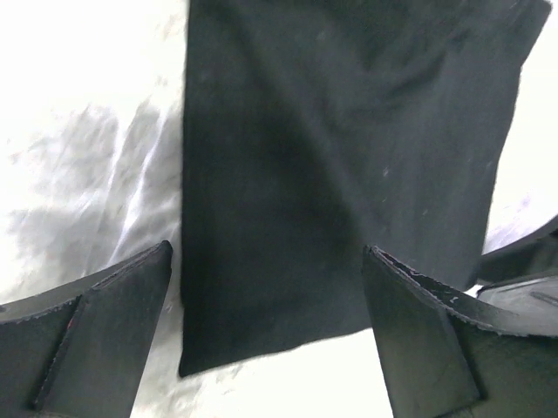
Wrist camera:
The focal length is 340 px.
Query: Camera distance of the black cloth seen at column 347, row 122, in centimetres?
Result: 18.1 centimetres
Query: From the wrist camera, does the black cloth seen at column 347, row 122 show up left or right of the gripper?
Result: right
